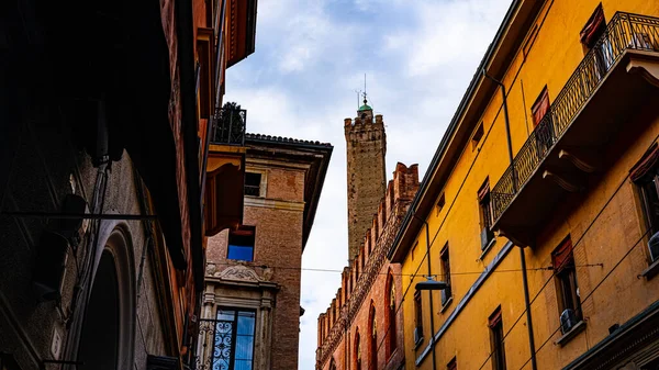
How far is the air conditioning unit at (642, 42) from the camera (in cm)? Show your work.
Edges: (629, 45), (655, 45)
True size: about 34.0 cm
Size in the image = 655 - 629 = 26 px
Focal length: about 760 px
Depth = focal length * true size / size in the image = 760 * 34.0 / 26 = 993.8 cm
